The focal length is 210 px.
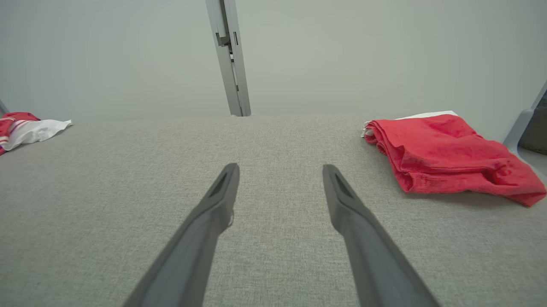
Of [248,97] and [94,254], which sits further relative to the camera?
[248,97]

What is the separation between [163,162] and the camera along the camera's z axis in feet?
1.004

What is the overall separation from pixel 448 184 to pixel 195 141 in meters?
0.344

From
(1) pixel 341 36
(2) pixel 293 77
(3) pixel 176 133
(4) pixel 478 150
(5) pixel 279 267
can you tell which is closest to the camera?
(5) pixel 279 267

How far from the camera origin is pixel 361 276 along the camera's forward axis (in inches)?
2.49

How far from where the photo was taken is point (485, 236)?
18.4 cm

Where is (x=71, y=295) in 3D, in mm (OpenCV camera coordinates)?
(-173, 123, 169)

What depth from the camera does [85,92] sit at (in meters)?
0.755

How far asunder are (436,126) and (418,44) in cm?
45.3

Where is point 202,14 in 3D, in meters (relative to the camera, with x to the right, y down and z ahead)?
(-0.200, -0.395, 0.595)

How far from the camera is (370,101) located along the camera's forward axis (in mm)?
699

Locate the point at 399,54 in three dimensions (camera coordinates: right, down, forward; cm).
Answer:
(37.6, -28.9, 61.1)

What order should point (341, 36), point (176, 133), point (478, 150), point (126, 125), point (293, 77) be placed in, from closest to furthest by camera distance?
point (478, 150)
point (176, 133)
point (126, 125)
point (341, 36)
point (293, 77)

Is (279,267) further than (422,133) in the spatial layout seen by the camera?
No

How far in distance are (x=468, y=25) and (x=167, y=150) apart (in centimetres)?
82.1

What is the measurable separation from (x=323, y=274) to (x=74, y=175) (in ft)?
1.187

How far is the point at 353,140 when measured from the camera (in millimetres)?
322

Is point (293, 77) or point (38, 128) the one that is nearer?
point (38, 128)

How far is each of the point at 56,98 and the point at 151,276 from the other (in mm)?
1110

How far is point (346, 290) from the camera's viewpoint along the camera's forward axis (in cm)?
15.9

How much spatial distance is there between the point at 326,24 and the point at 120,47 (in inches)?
25.39

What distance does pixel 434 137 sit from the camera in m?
0.241

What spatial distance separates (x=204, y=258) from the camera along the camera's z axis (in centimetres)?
6.7
